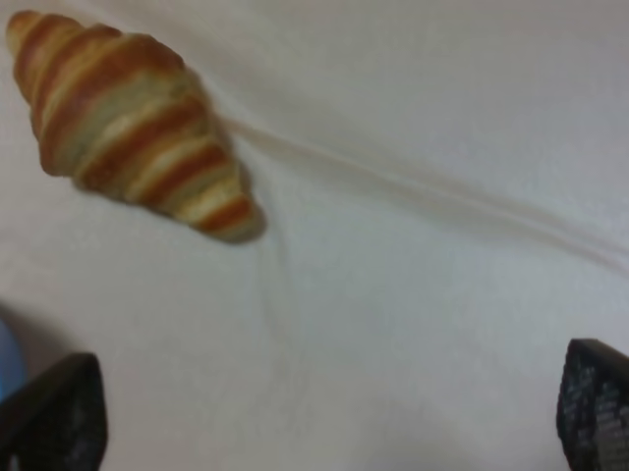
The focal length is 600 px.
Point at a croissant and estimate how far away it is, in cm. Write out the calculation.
Pixel: (129, 118)
Edge pixels: (106, 195), (162, 44)
Apparent size = sqrt((162 - 106)**2 + (195 - 44)**2) = 161 px
Physical size ~ 7.9 cm
Depth = focal length * physical size / apparent size = 600 * 7.9 / 161 = 29.4 cm
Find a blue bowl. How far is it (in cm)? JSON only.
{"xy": [3, 358], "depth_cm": 27.2}
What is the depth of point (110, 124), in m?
0.272
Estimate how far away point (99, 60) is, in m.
0.275
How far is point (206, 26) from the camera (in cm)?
33.0
